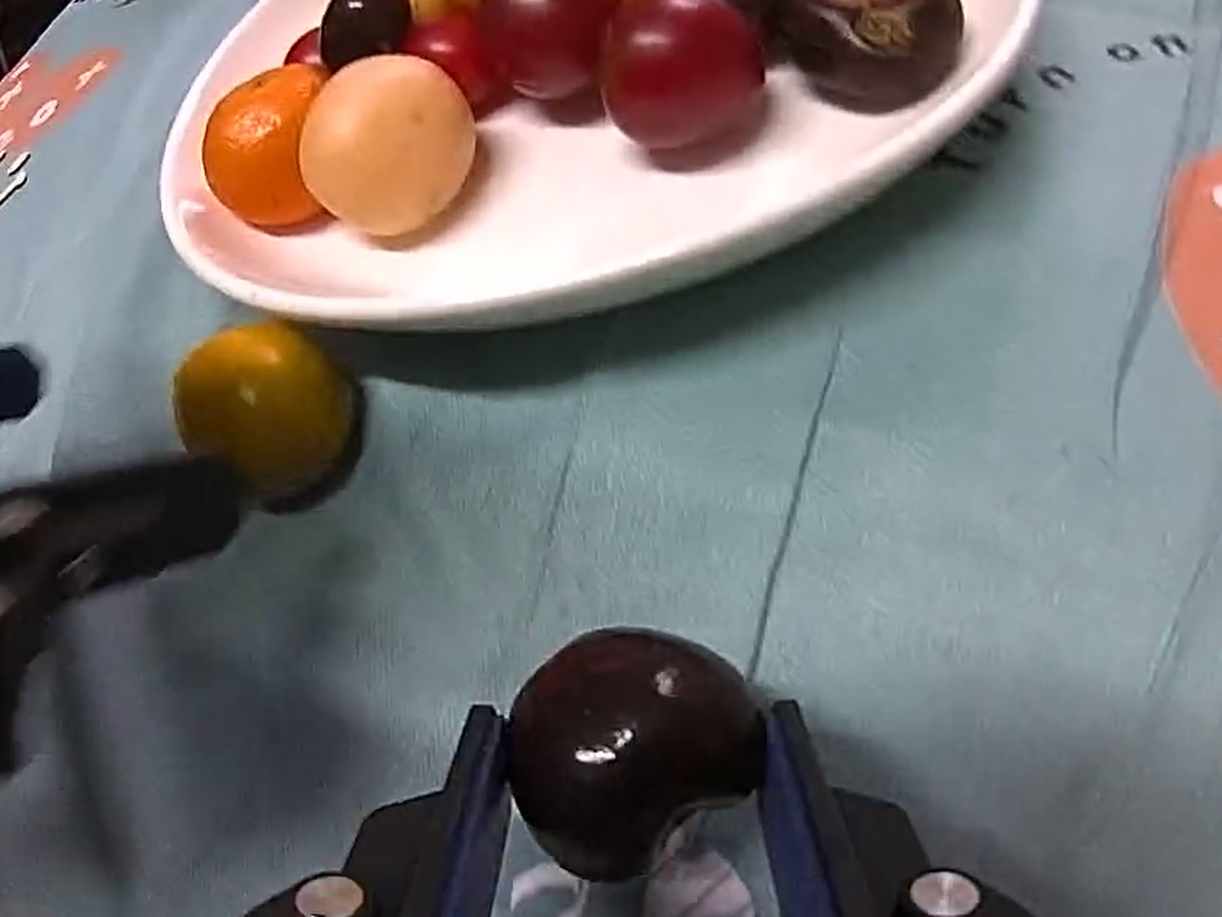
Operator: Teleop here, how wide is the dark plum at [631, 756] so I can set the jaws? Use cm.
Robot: Close to 3.5 cm.
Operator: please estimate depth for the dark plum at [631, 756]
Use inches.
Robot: About 4.3 in from the camera.
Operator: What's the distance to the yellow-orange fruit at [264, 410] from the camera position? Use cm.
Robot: Roughly 16.9 cm.
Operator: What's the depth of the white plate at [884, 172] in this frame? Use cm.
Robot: Roughly 14.8 cm.
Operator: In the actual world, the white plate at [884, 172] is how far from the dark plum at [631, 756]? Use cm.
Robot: Just about 11.0 cm.
